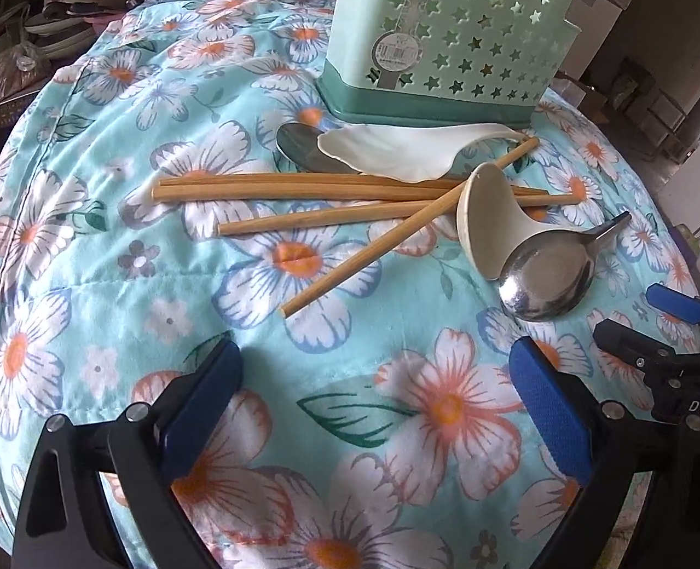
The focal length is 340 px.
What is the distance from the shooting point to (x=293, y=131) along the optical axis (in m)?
0.17

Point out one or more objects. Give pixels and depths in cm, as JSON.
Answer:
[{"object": "steel spoon", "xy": [547, 279], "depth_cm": 15.2}, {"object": "mint-green utensil holder", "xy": [451, 16], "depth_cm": 13.4}, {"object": "floral cloth", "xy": [264, 384], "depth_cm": 11.0}, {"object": "white ceramic spoon", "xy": [406, 151], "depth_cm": 18.4}, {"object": "cream ladle-like spoon", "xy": [490, 219], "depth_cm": 14.5}]

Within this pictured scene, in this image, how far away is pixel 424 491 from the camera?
98 mm

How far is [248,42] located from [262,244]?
18.0 cm

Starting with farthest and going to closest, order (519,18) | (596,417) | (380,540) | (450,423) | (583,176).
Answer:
(583,176), (519,18), (450,423), (380,540), (596,417)

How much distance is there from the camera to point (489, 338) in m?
0.14

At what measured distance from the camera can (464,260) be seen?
15.6 centimetres

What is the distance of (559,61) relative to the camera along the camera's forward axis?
0.590 feet

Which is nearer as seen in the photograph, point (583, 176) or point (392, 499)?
point (392, 499)

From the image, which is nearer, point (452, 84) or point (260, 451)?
point (260, 451)

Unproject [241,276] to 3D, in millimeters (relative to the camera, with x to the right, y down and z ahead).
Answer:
(-43, -3, 127)

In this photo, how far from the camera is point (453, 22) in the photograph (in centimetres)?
13.8

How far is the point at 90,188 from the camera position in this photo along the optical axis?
125mm

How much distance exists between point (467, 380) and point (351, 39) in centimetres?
18.3

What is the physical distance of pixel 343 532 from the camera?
88mm

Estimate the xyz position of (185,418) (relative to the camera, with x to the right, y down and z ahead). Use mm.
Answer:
(-42, 35, 74)

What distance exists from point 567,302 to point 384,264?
0.325ft

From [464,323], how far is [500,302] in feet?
0.09
